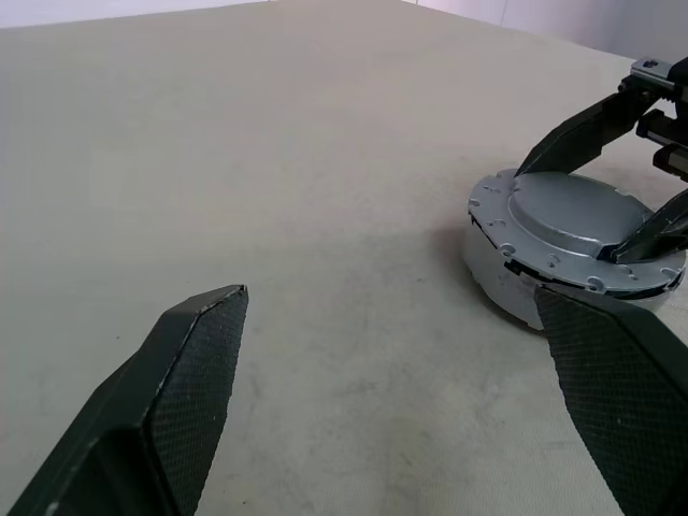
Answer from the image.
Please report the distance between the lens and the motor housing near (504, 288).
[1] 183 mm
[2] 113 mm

[1] 183 mm

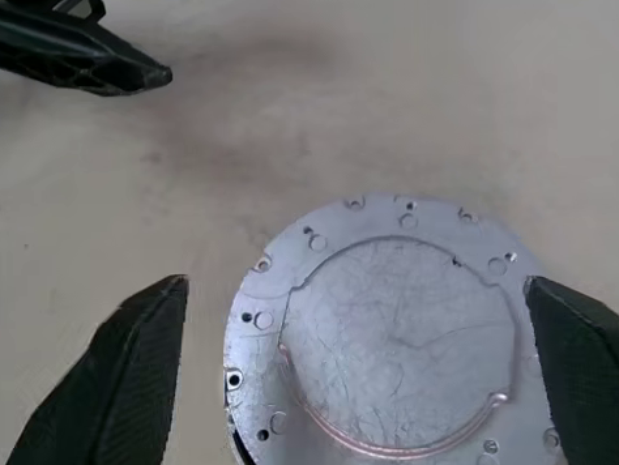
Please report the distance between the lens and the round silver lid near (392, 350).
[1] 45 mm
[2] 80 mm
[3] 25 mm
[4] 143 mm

[4] 143 mm

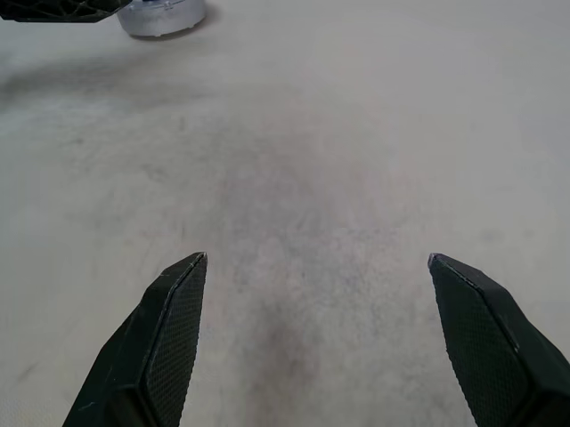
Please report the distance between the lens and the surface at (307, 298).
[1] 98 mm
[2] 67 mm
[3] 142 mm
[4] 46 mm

[3] 142 mm

